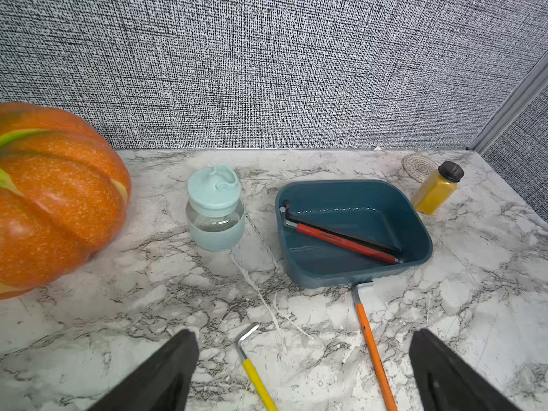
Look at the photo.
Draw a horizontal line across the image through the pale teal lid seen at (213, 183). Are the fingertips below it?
yes
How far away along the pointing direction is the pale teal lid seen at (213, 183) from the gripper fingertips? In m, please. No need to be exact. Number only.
0.21
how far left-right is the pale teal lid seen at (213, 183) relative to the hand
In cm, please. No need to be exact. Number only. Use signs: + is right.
-11
